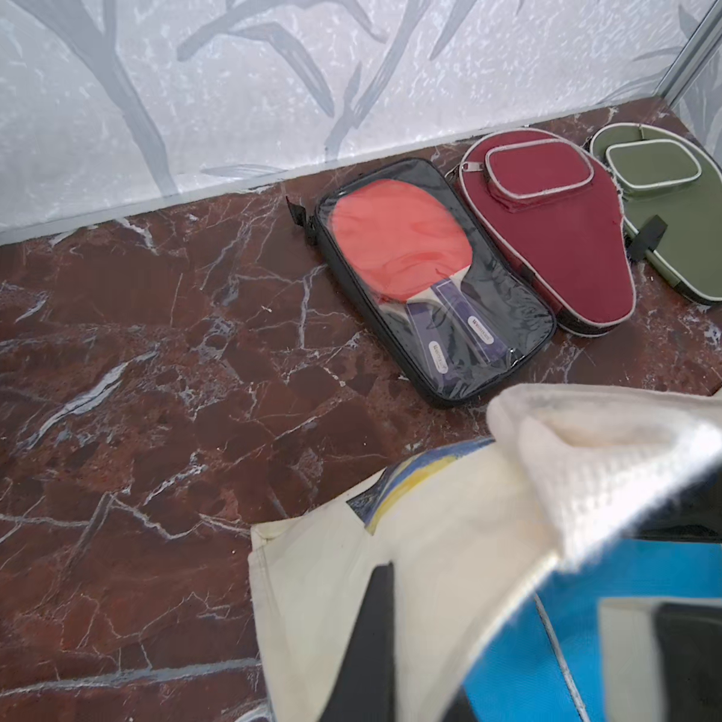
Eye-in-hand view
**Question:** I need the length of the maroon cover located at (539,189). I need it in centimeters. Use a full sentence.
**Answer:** Tip to tip, the maroon cover located at (539,189) measures about 27.8 centimeters.

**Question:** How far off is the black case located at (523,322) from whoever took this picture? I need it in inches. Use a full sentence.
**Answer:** Looking through the camera, the black case located at (523,322) is about 16.8 inches away.

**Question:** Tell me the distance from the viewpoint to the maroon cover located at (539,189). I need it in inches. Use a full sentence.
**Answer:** The distance between the lens and the maroon cover located at (539,189) is 19.3 inches.

